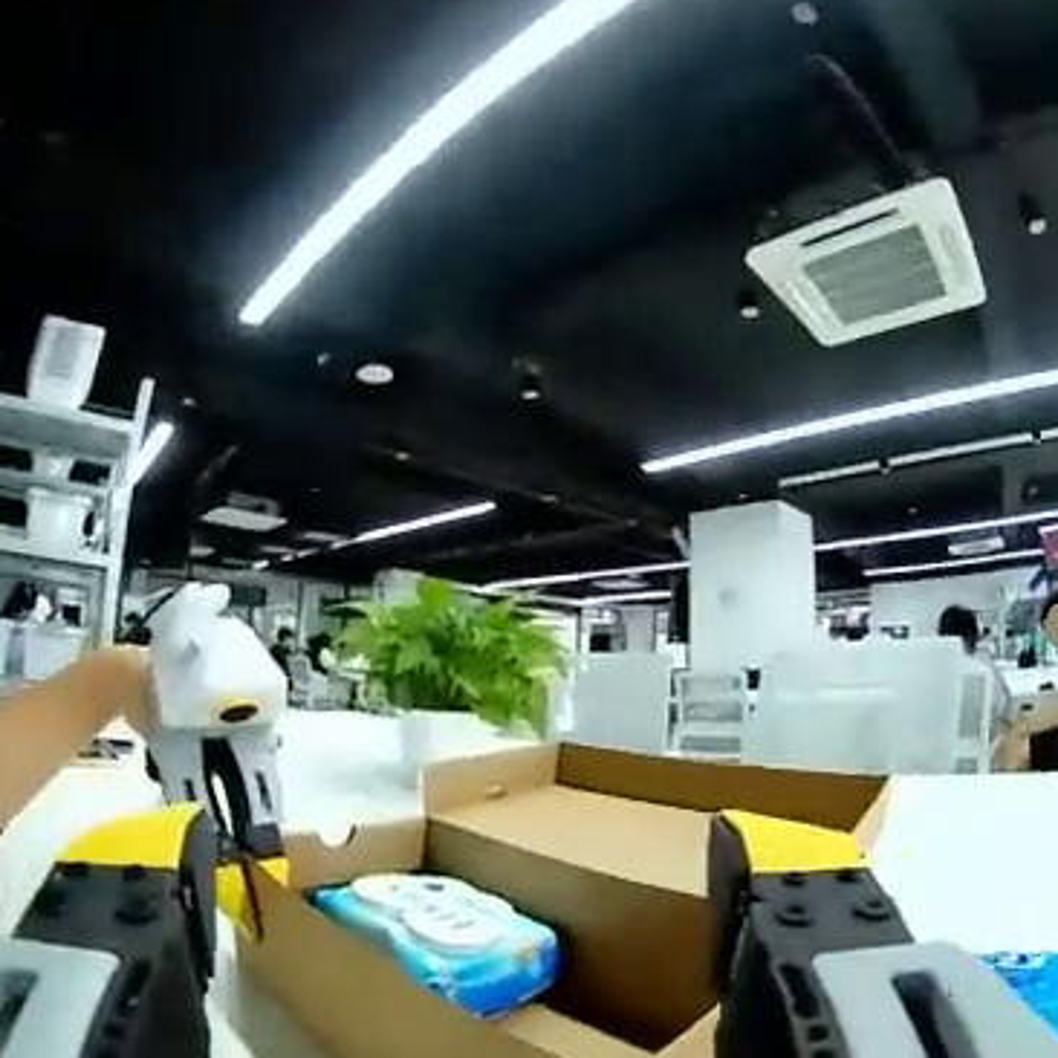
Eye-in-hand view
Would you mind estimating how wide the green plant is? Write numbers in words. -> One hundred eighty-three millimetres.
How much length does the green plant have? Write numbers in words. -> Three hundred thirty-six millimetres.
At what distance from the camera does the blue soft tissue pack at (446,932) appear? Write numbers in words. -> Two hundred seventy-seven millimetres.
